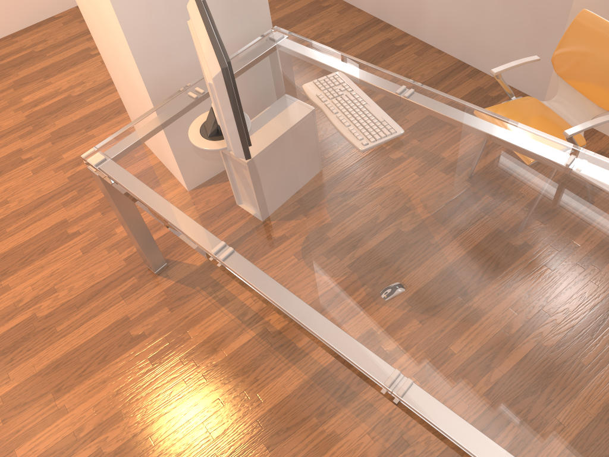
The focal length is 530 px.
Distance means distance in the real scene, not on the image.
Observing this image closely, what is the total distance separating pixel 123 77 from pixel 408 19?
1982mm

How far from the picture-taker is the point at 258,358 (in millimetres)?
2236

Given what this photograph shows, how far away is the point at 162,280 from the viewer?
8.37 feet

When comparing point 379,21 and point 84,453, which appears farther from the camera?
point 379,21

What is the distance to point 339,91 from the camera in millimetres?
2067

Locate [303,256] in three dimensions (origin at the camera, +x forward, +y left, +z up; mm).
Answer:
(1614, 3, -86)

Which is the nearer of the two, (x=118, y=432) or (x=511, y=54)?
(x=118, y=432)

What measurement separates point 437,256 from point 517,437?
21.0 inches

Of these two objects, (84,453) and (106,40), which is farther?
(106,40)

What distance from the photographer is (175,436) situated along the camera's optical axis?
81.3 inches

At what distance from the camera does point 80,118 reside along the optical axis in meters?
3.46

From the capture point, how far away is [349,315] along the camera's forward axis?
1.47 meters

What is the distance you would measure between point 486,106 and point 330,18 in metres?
1.46

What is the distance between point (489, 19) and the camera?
3039 millimetres

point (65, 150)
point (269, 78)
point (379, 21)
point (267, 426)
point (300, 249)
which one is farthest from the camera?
point (379, 21)

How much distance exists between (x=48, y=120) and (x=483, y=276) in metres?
3.09

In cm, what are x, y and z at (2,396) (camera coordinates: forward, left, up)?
(226, 129, -72)

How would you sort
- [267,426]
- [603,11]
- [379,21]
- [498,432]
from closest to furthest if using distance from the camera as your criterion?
1. [498,432]
2. [267,426]
3. [603,11]
4. [379,21]

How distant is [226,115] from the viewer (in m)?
1.70

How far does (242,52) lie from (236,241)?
3.58 ft

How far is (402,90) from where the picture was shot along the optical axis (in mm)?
2073

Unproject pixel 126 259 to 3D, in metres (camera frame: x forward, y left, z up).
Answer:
(2.66, 0.90, -0.15)

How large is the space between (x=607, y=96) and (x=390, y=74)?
2.87ft
